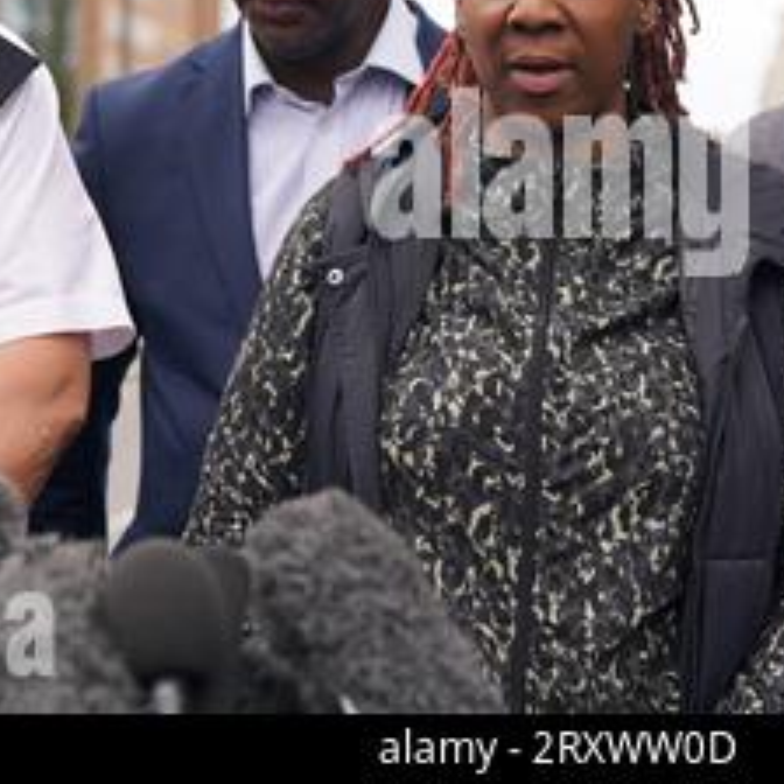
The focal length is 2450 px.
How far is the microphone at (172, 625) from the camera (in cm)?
182.9
